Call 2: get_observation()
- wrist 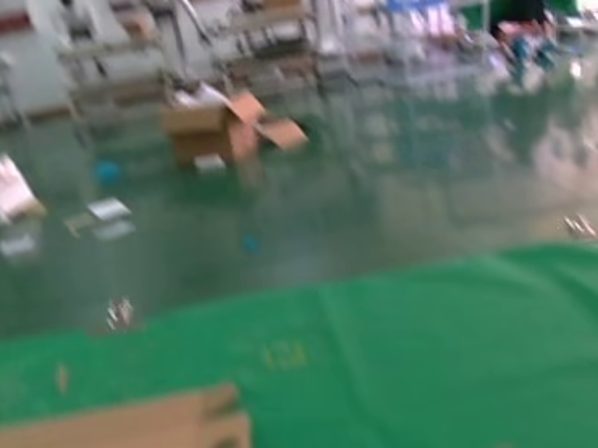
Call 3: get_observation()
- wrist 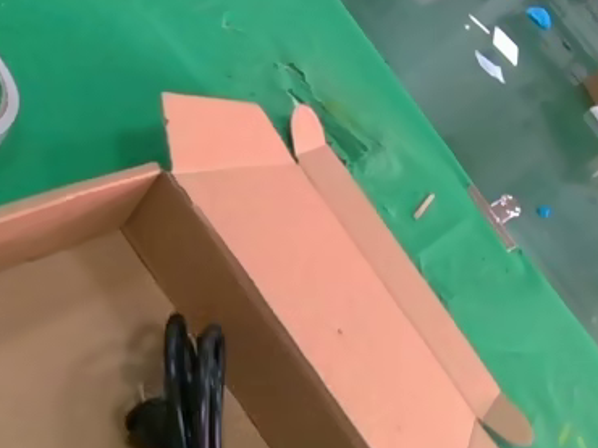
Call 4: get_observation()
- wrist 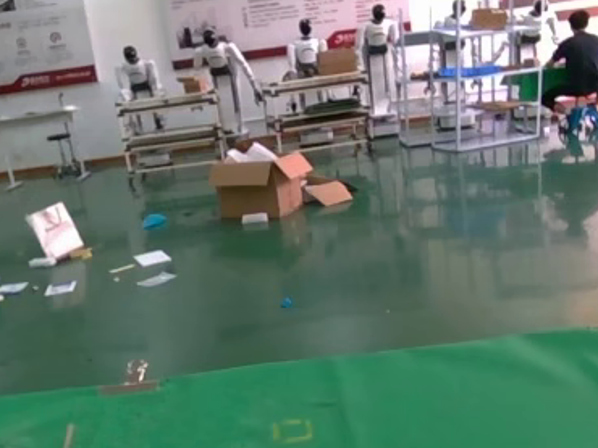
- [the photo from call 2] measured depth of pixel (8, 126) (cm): 620
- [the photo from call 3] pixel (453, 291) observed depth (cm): 52
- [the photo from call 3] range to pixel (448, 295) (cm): 52
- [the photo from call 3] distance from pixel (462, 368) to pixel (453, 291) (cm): 7
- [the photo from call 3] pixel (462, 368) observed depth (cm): 47
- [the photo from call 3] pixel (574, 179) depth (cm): 335
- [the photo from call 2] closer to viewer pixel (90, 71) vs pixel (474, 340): pixel (474, 340)
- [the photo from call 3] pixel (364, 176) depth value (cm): 53
